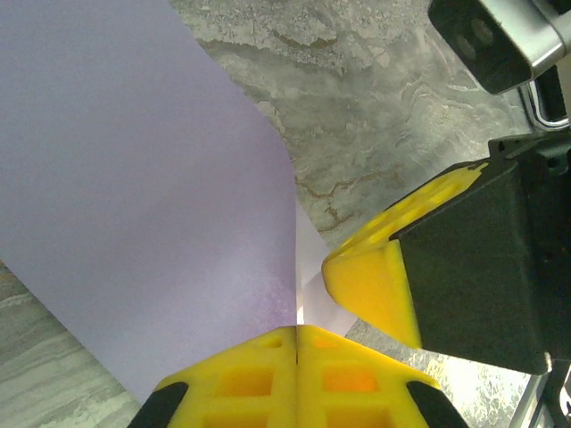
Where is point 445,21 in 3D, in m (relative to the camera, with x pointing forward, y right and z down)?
(0.116, 0.052, -0.064)

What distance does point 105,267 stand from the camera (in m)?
0.115

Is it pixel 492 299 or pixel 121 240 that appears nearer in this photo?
pixel 492 299

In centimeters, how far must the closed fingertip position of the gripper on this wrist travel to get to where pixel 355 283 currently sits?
3.5

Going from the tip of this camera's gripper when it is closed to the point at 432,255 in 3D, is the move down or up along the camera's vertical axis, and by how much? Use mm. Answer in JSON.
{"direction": "up", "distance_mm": 23}

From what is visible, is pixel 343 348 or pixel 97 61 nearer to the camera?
pixel 343 348

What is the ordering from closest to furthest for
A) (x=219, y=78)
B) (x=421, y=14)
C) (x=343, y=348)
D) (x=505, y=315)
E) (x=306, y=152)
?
(x=343, y=348), (x=505, y=315), (x=219, y=78), (x=306, y=152), (x=421, y=14)

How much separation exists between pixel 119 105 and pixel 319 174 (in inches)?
3.53

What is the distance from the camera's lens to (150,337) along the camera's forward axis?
0.120 meters

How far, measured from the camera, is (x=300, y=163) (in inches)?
6.41

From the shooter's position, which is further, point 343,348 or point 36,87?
point 36,87

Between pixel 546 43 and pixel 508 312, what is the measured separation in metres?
0.074

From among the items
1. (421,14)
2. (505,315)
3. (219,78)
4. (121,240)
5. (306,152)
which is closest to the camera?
(505,315)

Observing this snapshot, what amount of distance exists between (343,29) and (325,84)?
1.50 inches

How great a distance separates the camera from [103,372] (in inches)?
4.40

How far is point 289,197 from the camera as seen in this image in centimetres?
15.8

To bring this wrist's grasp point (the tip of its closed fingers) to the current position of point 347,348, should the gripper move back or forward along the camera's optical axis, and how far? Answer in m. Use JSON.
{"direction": "back", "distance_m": 0.017}

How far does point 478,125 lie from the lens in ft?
0.830

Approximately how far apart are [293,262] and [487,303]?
0.259 ft

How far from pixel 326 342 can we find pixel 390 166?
138 mm

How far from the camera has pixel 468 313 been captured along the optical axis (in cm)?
9.9

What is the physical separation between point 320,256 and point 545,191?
93 mm

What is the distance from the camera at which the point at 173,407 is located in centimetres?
5.6

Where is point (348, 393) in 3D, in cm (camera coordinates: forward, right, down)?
(6.0, 1.0, 3.1)

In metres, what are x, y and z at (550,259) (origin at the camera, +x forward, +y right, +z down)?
(0.096, 0.072, 0.013)

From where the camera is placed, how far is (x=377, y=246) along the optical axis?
0.348ft

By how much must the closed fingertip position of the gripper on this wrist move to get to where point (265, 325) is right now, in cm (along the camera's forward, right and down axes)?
(5.2, -1.1, 1.1)
